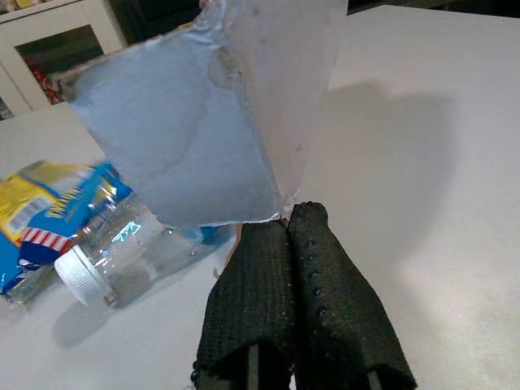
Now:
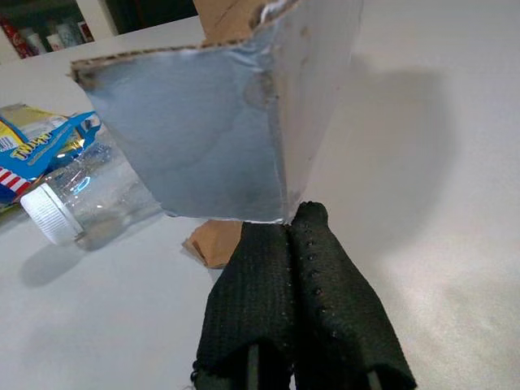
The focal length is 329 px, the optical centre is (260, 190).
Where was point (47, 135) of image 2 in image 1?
[77, 189]
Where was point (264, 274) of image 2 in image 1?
on the gripper
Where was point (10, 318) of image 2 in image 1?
[43, 386]
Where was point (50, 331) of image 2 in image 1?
out of view
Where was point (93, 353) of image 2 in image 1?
out of view
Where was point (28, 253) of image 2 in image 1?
[60, 312]
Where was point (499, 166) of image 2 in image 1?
out of view
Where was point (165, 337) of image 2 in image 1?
out of view
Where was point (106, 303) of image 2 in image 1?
[137, 370]
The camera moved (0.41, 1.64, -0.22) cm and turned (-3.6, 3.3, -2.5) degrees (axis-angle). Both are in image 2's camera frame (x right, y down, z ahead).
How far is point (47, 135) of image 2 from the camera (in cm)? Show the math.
In image 1: (77, 189)
Lens distortion: small
Corrected for the turn = (77, 189) rotated by (3.6, -3.3, 2.5) degrees = (51, 159)
Shift in y = 159 - 135 = 24 px
Pixels from centre = 159 - 190 = -31 px
Depth = (focal length * move down - pixels from centre * move ahead) / shift = (329 * 1.64 - (-31) * (-0.22)) / 24 = (539.56 - 6.82) / 24 = 532.74 / 24 = 22.2 cm
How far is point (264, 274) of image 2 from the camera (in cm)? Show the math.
In image 1: it moves with the camera, so can't triangulate
Estimated depth: about 6.5 cm
